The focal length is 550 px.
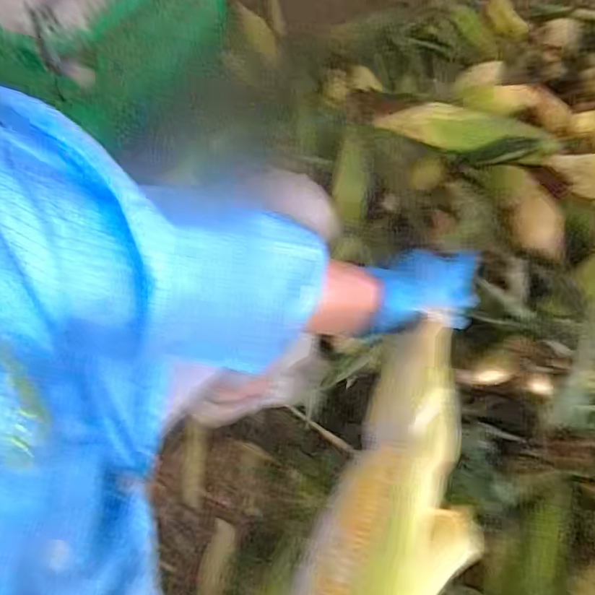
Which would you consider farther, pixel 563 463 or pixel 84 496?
pixel 563 463

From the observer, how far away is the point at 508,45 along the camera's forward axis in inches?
36.37

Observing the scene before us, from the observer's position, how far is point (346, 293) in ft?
1.45

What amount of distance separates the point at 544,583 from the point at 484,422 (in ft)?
0.58

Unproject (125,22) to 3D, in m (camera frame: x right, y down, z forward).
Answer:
(-0.244, -0.391, 0.779)

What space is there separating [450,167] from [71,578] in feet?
2.16

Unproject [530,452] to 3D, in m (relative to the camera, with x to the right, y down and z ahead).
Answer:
(0.258, 0.172, 0.608)

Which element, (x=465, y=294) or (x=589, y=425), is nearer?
(x=465, y=294)

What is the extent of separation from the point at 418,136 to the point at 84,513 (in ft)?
2.05

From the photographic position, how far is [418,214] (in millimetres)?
756

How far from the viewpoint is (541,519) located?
0.61m

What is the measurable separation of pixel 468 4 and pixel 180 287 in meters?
0.83

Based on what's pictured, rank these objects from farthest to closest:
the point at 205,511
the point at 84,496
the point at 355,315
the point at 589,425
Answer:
the point at 205,511 → the point at 589,425 → the point at 355,315 → the point at 84,496

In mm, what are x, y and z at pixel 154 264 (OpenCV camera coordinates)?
(-79, -18, 304)

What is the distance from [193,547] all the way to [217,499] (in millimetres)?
70

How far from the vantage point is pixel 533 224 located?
2.180ft

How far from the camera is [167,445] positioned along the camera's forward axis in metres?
0.82

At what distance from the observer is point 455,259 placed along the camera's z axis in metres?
0.50

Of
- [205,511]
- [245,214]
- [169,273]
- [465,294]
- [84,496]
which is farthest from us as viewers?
[205,511]

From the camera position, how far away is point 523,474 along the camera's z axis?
2.011 feet

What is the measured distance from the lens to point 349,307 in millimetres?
448

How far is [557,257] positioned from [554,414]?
18.8 centimetres

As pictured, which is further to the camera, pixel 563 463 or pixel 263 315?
pixel 563 463
